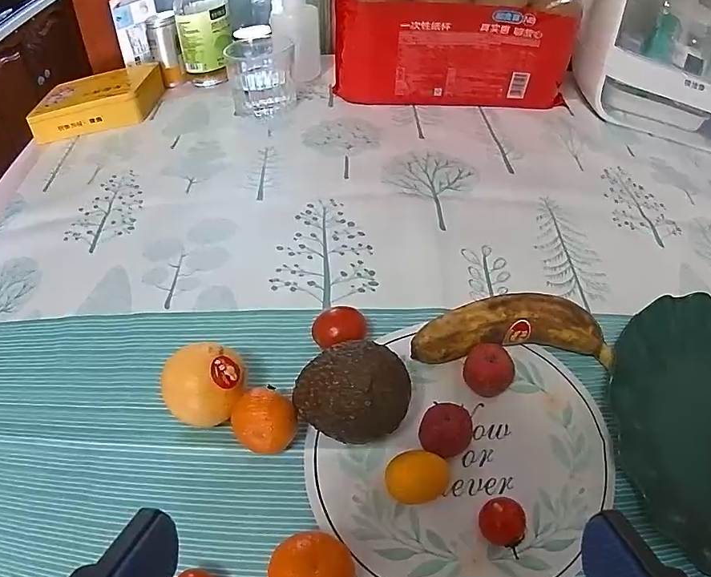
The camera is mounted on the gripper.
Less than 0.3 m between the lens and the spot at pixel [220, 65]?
no
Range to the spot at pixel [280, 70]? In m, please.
0.544 m
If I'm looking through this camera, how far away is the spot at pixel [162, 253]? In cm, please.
41.6 cm
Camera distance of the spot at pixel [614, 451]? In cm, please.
29.0 cm
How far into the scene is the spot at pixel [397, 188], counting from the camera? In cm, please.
46.6 cm
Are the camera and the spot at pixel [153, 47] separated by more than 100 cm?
no
